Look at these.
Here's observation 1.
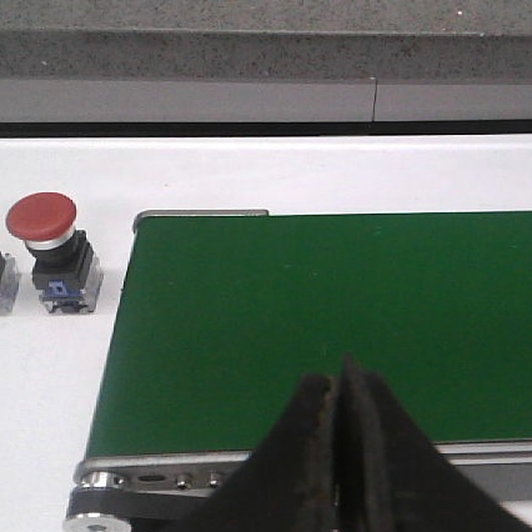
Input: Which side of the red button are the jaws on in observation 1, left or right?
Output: right
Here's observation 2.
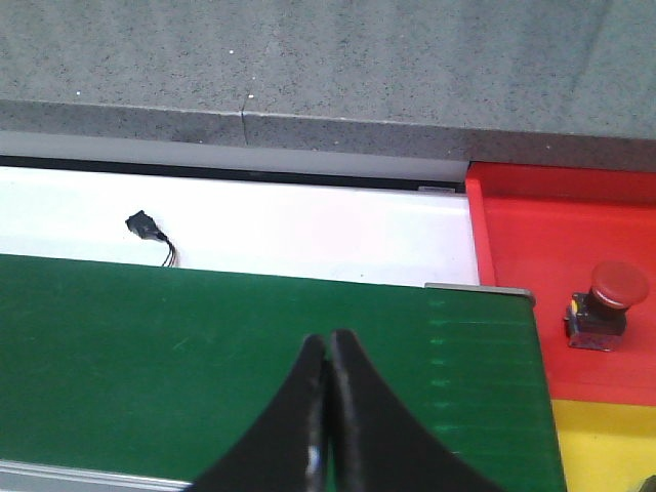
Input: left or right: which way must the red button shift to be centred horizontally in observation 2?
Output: left
